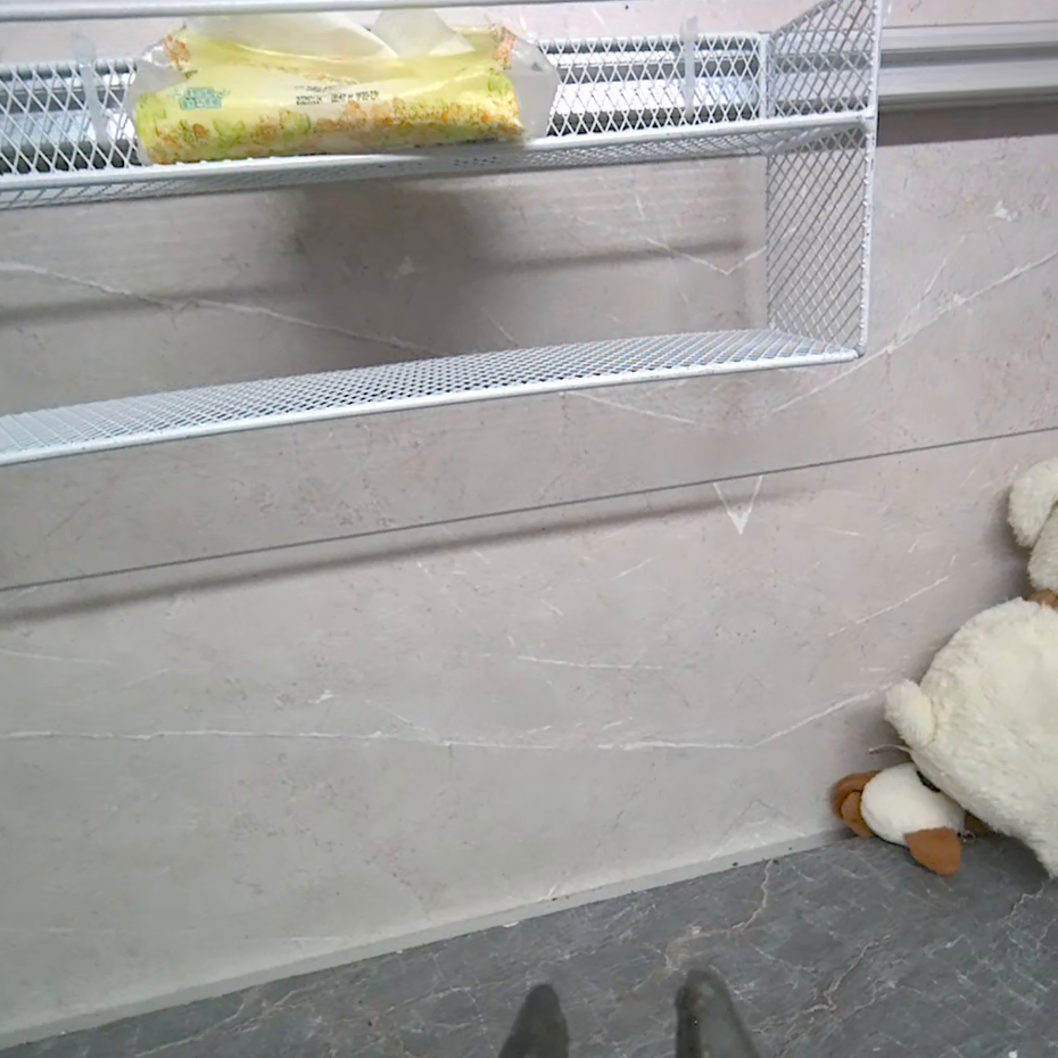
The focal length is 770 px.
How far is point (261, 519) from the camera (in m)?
0.40
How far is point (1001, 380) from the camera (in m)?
0.48
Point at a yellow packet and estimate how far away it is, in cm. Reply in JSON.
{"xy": [226, 100], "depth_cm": 24.1}
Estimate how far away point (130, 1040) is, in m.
0.40
